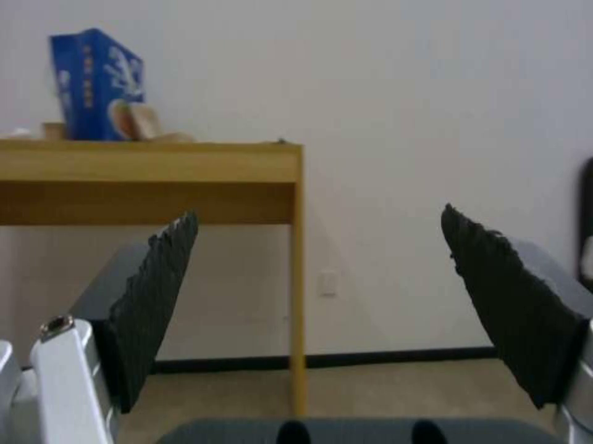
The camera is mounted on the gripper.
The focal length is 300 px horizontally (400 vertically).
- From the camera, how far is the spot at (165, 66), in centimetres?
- 146.7 centimetres
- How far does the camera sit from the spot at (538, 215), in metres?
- 1.639 metres
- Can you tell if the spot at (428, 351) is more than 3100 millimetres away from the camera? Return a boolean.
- False
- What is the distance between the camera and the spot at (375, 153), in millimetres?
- 1562 millimetres
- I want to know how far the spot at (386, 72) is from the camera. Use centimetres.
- 156.0 centimetres
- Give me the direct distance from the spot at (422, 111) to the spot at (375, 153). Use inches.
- 12.0 inches
